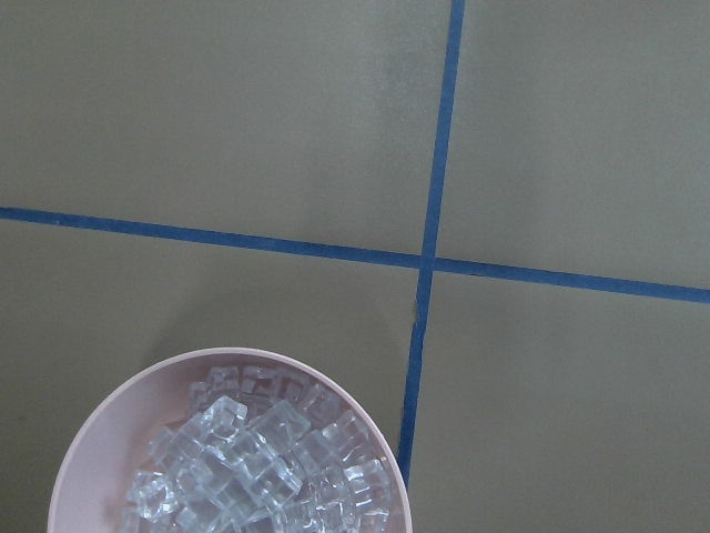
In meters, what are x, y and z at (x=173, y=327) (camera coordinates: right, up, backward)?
(-0.139, -0.047, -0.389)

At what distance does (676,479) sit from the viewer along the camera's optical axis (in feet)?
1.173

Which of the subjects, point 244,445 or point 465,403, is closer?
point 244,445

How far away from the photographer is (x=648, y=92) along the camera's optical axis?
38.6 cm

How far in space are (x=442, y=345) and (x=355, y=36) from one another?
24.9 centimetres

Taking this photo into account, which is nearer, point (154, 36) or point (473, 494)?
point (473, 494)

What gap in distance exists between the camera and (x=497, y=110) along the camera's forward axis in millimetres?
391

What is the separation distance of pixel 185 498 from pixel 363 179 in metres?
0.249

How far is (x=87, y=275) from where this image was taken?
39.7 centimetres

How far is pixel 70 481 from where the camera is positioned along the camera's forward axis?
0.953 feet

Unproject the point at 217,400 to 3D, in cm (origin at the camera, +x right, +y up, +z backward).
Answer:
(-8.9, -8.7, -33.0)

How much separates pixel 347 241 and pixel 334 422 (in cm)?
13.5

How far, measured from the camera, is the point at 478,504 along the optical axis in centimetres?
36.3

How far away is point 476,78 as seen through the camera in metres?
0.395

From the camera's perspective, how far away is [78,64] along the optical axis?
0.416 meters

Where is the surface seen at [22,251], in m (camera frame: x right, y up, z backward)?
(-0.262, 0.010, -0.402)

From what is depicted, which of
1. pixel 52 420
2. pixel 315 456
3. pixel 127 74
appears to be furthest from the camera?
pixel 127 74

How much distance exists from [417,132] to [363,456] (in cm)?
23.7

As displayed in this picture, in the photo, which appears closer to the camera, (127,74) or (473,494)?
(473,494)

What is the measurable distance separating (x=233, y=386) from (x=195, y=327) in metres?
0.078

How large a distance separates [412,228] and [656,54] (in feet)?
0.748

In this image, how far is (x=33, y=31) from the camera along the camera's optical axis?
421 mm

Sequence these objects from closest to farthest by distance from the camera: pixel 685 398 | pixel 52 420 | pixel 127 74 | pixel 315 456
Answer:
pixel 315 456
pixel 685 398
pixel 52 420
pixel 127 74
